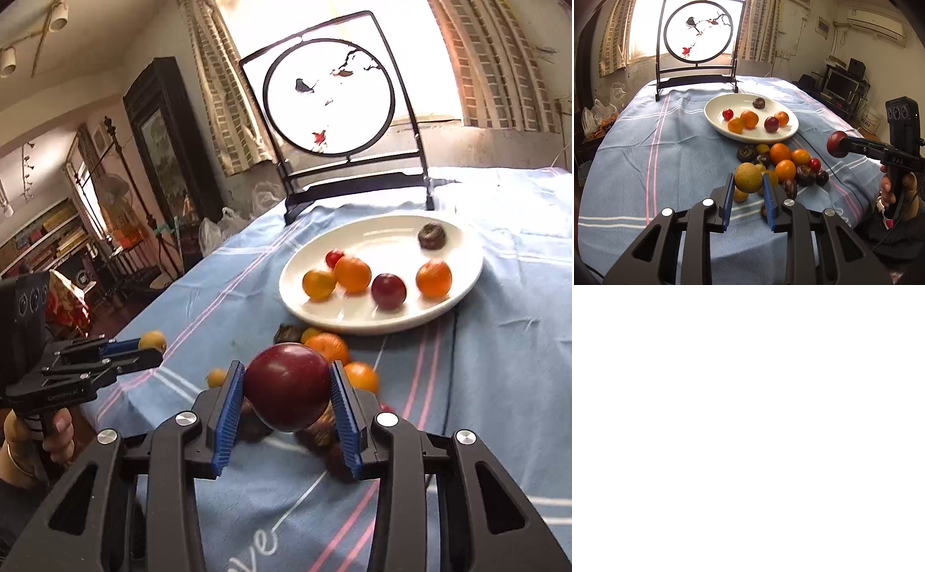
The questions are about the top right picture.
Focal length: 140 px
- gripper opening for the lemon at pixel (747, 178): 0.9 inches
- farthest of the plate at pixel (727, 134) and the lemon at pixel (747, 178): the plate
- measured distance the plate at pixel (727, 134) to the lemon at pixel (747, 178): 6.6 inches
